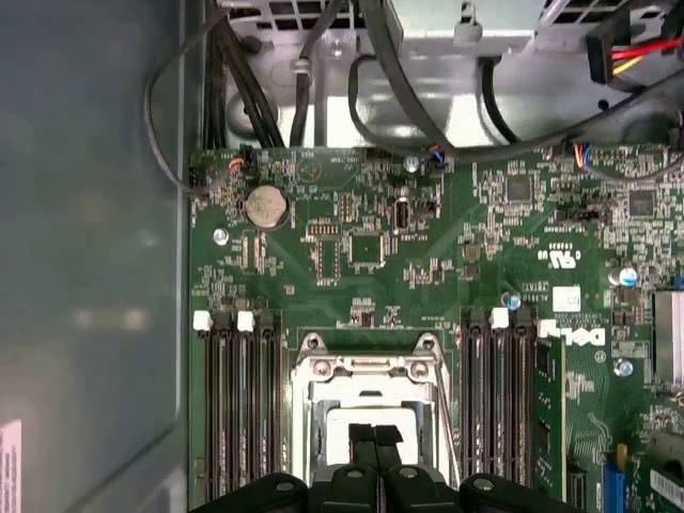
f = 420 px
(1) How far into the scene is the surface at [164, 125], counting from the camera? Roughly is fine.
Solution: 191 millimetres
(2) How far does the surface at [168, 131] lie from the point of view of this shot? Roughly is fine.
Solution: 195 millimetres
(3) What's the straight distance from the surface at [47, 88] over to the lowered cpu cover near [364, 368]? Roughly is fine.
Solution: 160 millimetres
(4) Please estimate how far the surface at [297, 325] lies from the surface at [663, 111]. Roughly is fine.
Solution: 216 millimetres
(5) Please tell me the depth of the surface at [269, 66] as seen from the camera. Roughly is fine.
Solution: 230 millimetres
